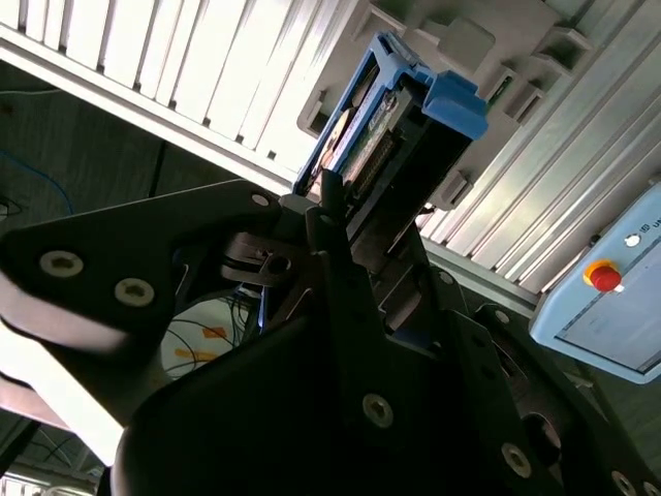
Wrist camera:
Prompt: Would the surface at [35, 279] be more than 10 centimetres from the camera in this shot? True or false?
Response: false

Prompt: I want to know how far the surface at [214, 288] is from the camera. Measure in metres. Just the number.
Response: 0.105

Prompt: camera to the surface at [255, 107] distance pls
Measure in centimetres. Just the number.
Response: 43.9

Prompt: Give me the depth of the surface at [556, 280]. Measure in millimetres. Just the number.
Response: 532

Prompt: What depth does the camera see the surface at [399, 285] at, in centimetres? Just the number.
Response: 13.4

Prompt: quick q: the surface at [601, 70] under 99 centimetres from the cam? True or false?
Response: true

